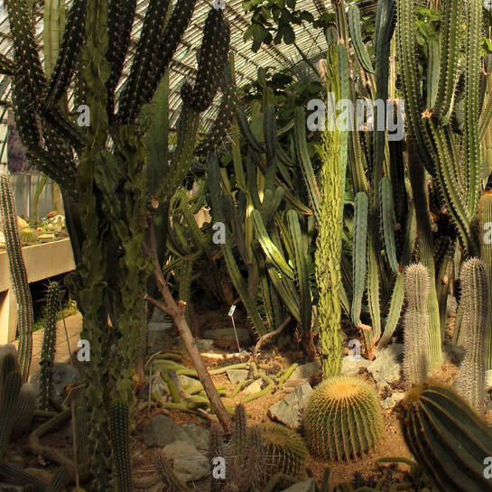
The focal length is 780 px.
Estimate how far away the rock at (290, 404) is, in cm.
518.8
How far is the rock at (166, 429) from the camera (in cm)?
473.2
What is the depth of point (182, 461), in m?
4.246
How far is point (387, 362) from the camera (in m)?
6.008
